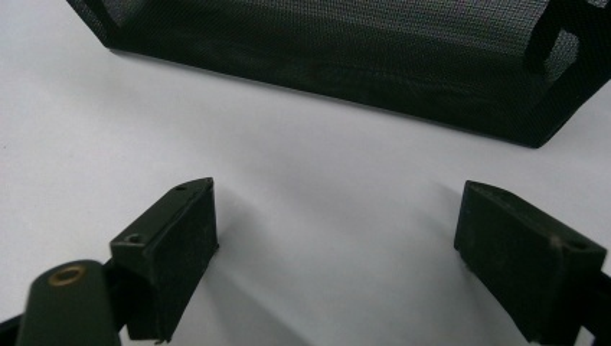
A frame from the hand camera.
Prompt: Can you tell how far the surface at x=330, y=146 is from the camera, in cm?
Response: 11.9

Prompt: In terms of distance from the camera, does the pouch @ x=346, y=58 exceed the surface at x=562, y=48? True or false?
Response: True

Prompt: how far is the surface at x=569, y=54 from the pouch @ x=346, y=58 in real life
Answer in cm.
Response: 6.4

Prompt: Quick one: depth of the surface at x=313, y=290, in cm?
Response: 9.3

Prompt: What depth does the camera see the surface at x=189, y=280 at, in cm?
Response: 7.3

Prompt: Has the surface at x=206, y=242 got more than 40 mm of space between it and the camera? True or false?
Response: True

